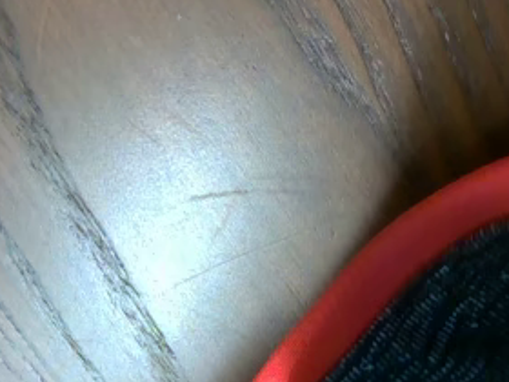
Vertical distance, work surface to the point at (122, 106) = 0 cm
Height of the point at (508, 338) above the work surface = 2 cm
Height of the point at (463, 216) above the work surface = 2 cm
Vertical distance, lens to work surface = 11 cm
